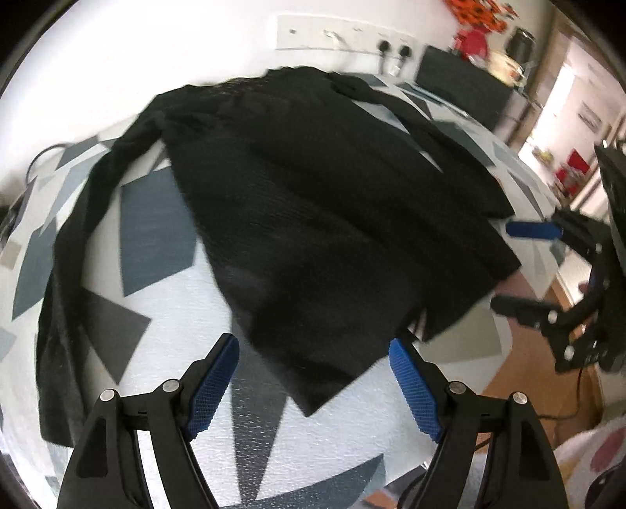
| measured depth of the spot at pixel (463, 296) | 5.9 in |
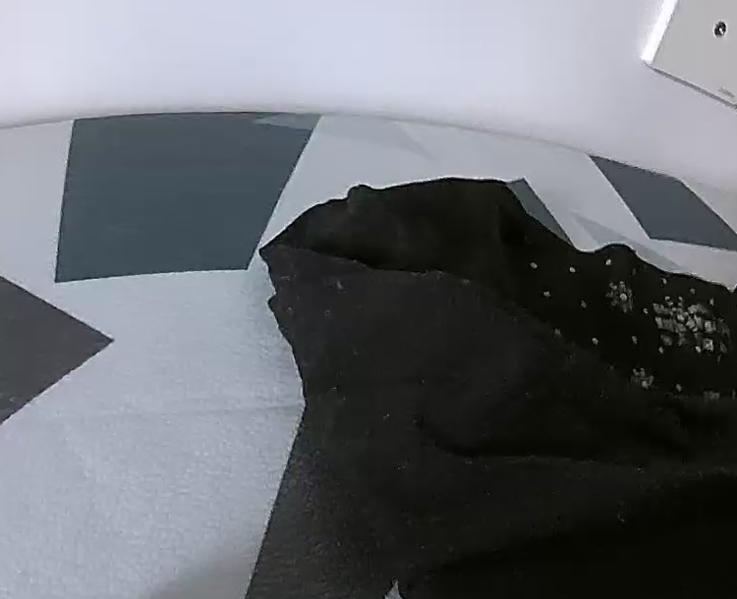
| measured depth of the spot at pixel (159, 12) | 10.4 in |
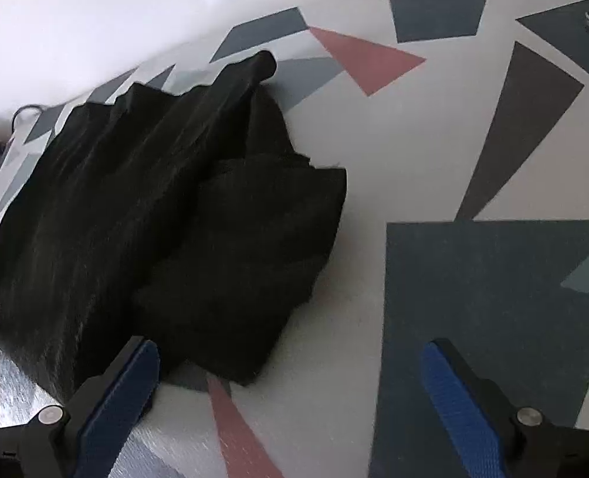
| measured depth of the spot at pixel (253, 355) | 6.0 in |
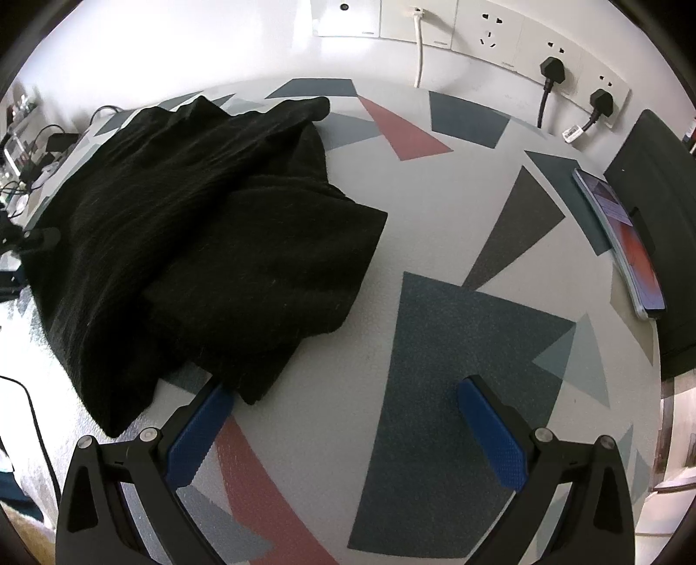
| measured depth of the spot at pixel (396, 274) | 5.3 in |
